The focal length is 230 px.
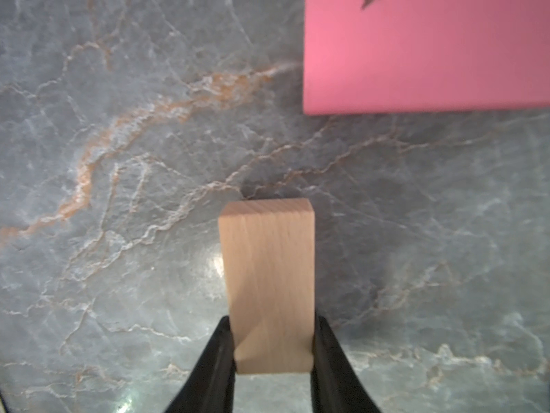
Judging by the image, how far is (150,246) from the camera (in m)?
0.101

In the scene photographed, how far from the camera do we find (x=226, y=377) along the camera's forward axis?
0.255 feet

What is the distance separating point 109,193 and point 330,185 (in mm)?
92

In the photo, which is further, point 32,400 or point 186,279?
point 32,400

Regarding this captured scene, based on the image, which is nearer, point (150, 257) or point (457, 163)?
point (457, 163)

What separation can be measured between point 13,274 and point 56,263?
1.28 inches

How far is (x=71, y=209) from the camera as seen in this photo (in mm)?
102

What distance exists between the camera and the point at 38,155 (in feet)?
0.319

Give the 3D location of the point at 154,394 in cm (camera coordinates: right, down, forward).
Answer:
(-6.8, 9.8, 12.9)

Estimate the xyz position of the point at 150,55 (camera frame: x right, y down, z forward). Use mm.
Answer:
(-43, -49, 78)

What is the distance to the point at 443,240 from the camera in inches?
3.16

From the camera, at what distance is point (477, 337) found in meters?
0.088

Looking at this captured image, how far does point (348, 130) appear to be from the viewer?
75 millimetres

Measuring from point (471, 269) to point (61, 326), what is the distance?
0.644 feet

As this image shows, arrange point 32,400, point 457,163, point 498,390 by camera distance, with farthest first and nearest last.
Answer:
1. point 32,400
2. point 498,390
3. point 457,163

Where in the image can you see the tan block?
(267, 257)

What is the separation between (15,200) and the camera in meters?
0.106

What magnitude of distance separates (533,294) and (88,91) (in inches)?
6.80
